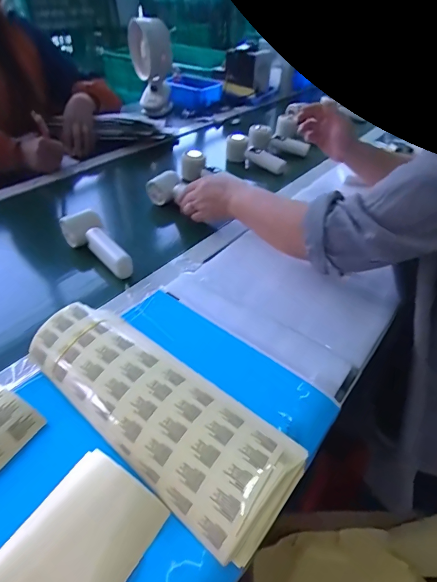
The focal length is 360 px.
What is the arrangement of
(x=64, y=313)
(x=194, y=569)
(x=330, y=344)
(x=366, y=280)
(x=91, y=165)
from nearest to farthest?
(x=194, y=569) → (x=64, y=313) → (x=330, y=344) → (x=366, y=280) → (x=91, y=165)

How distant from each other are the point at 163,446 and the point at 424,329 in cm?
41.7

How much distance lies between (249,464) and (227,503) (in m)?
0.035

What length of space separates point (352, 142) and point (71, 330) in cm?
71.1

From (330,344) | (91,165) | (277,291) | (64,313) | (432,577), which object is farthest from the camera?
(91,165)

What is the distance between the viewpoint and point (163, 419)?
1.144 ft

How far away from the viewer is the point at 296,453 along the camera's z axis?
34.8 centimetres

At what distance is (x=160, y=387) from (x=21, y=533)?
6.59 inches

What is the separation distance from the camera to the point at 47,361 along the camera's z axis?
41.1 centimetres

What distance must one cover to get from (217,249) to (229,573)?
0.459m

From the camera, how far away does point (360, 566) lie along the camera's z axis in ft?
2.361

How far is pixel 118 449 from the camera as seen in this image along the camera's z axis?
1.179 feet

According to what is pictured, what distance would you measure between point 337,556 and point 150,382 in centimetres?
64.8

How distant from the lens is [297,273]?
22.68 inches

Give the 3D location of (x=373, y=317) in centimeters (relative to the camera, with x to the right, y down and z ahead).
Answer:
(22.2, 3.9, 52.2)

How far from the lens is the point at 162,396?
366 mm

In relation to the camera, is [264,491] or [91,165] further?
[91,165]

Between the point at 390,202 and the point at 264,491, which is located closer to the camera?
the point at 264,491

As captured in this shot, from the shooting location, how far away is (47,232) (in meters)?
1.067

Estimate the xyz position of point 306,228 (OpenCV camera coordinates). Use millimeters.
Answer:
(125, -89, 514)

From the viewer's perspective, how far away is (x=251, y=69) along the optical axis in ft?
4.557

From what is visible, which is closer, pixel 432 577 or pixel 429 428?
pixel 429 428

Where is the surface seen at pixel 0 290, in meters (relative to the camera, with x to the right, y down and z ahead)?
(-0.807, -0.001, 1.339)
